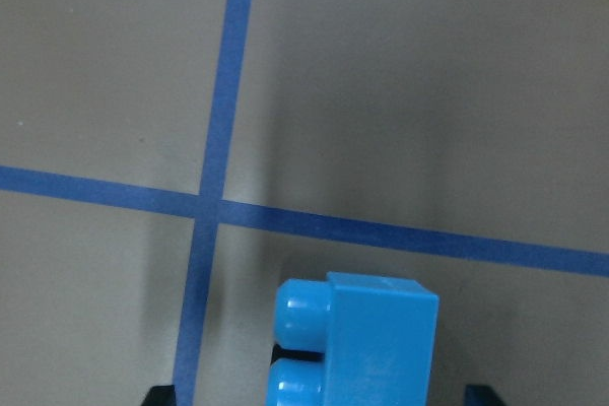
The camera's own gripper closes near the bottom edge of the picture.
> Lateral offset direction of the blue block relative to the TCP: left or right?
Right.
> Tell me the distance from the viewpoint to the blue block. (Unit: metres)
0.171 m.
